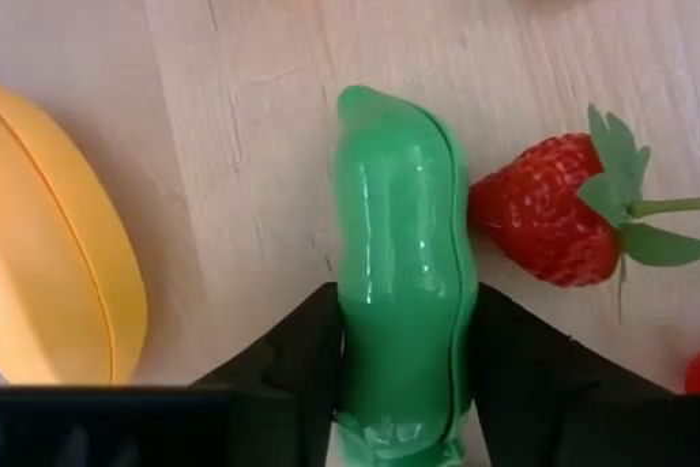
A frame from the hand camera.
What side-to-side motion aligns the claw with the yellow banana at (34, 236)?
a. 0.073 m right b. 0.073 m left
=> b.
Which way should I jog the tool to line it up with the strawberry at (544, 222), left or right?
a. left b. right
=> b.
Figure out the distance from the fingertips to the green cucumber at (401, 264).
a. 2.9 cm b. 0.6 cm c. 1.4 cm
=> a.
